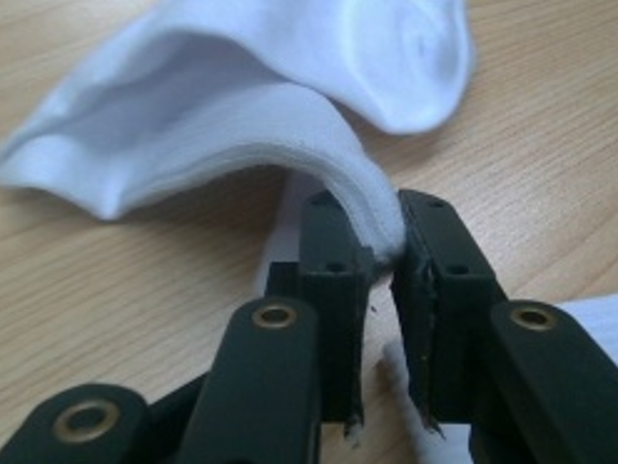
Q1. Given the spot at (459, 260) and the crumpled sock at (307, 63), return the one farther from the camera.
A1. The crumpled sock at (307, 63)

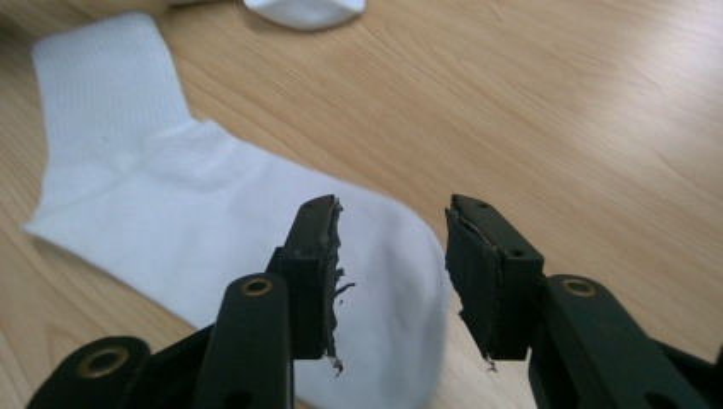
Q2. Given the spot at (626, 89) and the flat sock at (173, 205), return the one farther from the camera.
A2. The spot at (626, 89)

